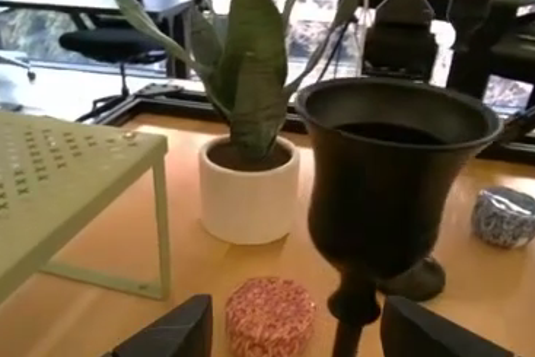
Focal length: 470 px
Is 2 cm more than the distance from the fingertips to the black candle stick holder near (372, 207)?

nope

